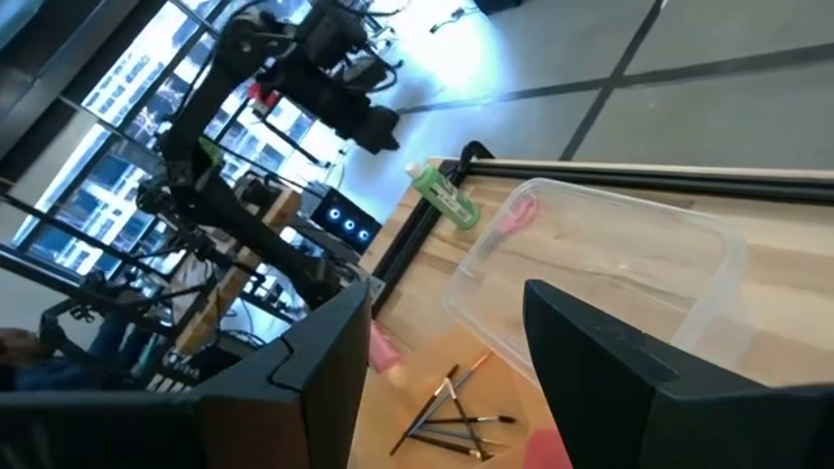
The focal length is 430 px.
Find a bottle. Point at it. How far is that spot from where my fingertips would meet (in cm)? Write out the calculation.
Where the fingertips would meet: at (456, 304), depth ≈ 10.9 cm
Bottle: at (430, 183), depth ≈ 71.9 cm
Ahead = object depth - fingertip depth = 71.9 - 10.9 = 61.0 cm
Right of the fingertips ≈ 1.6 cm
Down from the fingertips ≈ -10.0 cm
Straight-line distance = √(ahead² + right² + down²) = √(61.0² + 1.6² + (-10.0)²) = 61.8 cm
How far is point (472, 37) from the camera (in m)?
3.712
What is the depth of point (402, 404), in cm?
65.2
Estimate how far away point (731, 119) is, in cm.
149.9
